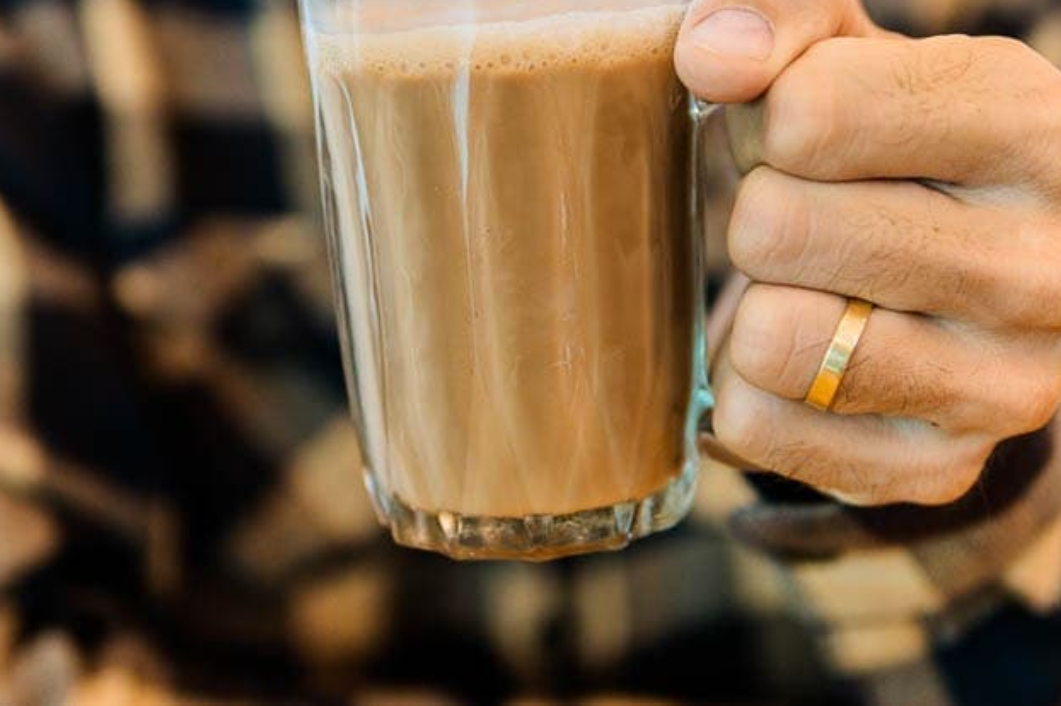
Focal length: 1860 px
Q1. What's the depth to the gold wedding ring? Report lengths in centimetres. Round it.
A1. around 32 cm

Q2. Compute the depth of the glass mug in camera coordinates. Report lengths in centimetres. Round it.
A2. around 32 cm

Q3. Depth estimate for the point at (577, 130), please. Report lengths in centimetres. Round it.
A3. around 32 cm

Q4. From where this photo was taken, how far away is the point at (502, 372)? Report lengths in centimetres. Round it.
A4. around 33 cm

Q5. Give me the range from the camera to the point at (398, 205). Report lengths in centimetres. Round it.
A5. around 33 cm

